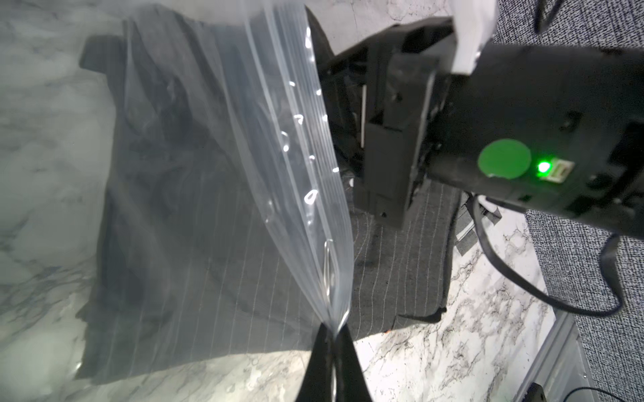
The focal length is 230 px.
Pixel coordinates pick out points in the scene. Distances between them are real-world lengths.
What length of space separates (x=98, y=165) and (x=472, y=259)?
418 millimetres

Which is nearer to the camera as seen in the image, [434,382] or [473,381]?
[434,382]

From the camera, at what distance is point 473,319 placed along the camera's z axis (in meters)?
0.319

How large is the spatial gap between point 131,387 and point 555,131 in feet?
0.799

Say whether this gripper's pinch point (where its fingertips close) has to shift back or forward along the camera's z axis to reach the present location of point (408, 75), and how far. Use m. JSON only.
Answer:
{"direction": "back", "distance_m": 0.024}

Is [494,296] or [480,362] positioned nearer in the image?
[480,362]

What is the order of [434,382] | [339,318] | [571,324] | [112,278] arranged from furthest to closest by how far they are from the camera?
[571,324] > [434,382] > [112,278] > [339,318]

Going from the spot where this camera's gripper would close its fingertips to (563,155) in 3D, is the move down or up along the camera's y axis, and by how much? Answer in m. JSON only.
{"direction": "up", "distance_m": 0.065}

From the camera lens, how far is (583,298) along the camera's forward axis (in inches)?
17.69

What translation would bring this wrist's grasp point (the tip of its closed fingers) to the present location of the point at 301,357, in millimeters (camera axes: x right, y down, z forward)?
(-24, 75, 101)

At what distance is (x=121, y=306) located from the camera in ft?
0.465

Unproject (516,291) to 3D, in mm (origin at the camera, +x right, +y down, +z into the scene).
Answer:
(319, 138, 383)

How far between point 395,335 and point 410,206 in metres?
0.198

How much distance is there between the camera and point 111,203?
0.467 ft

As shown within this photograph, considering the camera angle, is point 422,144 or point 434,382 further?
point 434,382

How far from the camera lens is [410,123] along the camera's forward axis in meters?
0.080

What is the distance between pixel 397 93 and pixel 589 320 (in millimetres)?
680

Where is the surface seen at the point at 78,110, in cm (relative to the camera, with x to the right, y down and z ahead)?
(-15.2, -5.4, 13.7)

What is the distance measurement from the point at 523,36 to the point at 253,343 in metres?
0.608

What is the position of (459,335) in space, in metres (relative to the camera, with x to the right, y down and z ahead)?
(0.173, 0.164, 0.300)

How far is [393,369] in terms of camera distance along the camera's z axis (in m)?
0.242

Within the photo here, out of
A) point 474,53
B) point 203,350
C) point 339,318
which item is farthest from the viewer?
point 203,350

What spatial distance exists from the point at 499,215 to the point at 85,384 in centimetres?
50.8

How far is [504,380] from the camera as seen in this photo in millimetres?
340

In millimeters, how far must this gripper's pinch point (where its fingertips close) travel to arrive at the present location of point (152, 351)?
133

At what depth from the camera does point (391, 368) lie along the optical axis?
0.241 metres

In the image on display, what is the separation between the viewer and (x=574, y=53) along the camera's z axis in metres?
0.072
